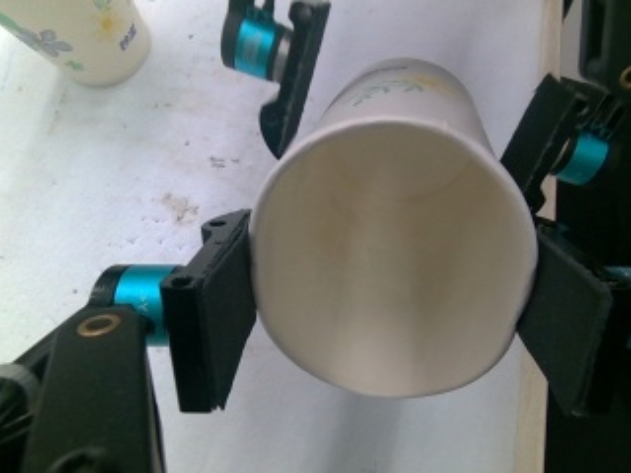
(1) Not the pixel distance, the real one: how far is the spot at pixel x=192, y=324 from the spot at pixel x=594, y=225? Give it in meters.
Solution: Around 0.33 m.
(2) Which is nearer to us in this shot, the spot at pixel x=261, y=357 or the spot at pixel x=129, y=322?
Solution: It's the spot at pixel x=129, y=322.
(3) Is the spot at pixel x=527, y=223 nearer the camera than the spot at pixel x=422, y=345, or is it the reverse?
Solution: The closer one is the spot at pixel x=527, y=223.
